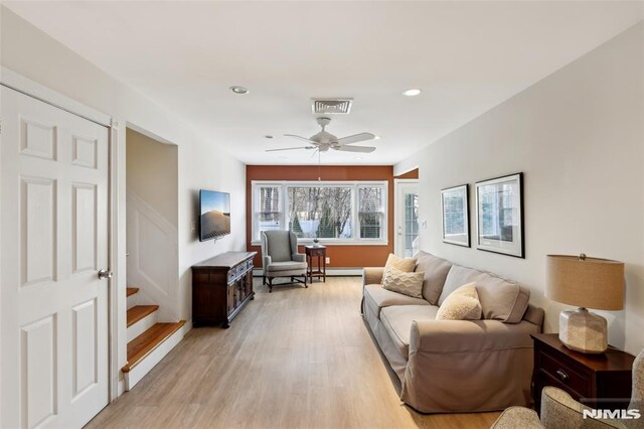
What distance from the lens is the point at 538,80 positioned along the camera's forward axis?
96.2 inches

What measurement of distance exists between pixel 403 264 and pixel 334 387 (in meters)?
1.97

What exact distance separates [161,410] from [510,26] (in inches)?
134

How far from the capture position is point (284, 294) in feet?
18.2

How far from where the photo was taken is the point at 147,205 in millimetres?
3498

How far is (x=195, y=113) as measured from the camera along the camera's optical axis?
3.30 metres

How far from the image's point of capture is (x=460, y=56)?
209 cm

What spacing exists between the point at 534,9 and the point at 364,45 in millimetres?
899

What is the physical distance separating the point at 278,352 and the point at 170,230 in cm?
179

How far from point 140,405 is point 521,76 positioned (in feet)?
12.6

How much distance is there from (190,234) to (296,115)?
6.45 ft

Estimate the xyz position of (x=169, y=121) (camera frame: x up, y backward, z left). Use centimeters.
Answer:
(99, -330, 162)

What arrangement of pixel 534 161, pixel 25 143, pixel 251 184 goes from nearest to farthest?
pixel 25 143, pixel 534 161, pixel 251 184

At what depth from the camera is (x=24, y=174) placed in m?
1.71

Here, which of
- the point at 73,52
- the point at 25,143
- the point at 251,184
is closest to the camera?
the point at 25,143

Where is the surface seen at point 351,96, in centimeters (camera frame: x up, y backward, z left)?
(106, -279, -27)

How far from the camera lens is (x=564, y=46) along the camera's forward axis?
196cm

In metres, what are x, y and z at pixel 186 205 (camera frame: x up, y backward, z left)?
(0.10, -3.75, 1.63)

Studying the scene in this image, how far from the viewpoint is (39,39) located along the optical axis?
1.81 m

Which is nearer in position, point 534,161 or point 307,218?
point 534,161

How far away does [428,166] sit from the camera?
4.87 metres

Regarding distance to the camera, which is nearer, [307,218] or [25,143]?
[25,143]

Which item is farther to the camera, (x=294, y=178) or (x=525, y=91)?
(x=294, y=178)
